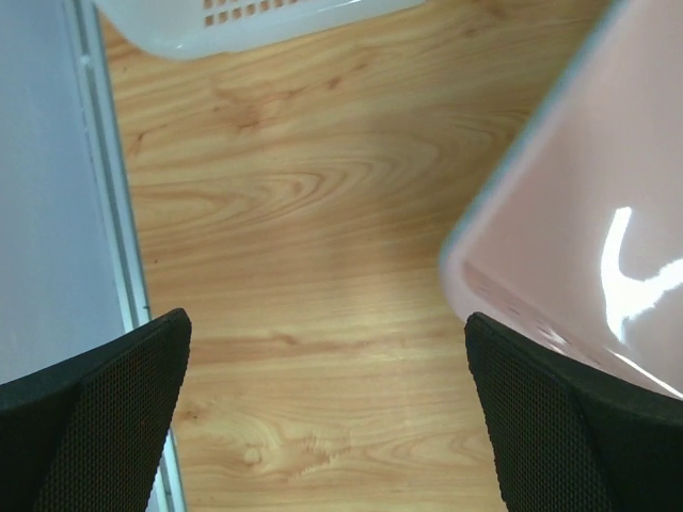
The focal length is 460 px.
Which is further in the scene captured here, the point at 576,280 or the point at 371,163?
the point at 371,163

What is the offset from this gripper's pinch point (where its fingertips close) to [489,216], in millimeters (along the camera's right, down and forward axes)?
(101, -46, 155)

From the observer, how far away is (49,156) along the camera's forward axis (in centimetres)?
36.1

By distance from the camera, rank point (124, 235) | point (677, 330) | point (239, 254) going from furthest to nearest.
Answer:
1. point (124, 235)
2. point (239, 254)
3. point (677, 330)

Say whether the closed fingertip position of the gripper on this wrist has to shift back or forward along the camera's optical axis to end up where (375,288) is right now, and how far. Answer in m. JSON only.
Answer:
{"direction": "forward", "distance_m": 0.184}

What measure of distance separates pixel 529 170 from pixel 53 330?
36.1 centimetres

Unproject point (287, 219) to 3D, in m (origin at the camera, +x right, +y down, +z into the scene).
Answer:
(-0.040, -0.027, 0.341)

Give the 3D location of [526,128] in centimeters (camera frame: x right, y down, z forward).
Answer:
(12.1, -8.3, 30.4)

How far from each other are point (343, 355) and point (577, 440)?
0.266 meters

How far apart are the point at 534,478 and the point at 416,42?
0.949 ft

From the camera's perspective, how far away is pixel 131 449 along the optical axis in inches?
4.05

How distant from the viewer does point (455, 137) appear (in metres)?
0.315

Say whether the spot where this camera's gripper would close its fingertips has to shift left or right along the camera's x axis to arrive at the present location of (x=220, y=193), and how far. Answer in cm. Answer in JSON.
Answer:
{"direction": "left", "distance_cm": 8.8}

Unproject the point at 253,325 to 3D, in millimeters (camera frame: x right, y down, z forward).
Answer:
(-68, 54, 353)

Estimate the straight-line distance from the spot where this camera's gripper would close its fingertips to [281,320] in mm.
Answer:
206

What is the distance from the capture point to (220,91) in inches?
13.50

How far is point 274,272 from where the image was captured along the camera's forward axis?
0.347m

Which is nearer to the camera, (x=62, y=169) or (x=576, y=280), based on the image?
(x=576, y=280)

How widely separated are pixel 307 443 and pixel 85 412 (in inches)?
11.56

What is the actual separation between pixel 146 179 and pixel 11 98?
11.1 cm

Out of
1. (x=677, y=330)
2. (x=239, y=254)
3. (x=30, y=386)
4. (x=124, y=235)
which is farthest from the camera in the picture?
(x=124, y=235)

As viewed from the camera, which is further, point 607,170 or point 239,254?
point 239,254

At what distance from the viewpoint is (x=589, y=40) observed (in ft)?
0.961

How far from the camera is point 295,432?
0.354 m

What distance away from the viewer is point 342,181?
331 millimetres

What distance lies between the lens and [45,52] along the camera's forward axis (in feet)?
1.209

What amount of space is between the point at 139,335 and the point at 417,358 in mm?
248
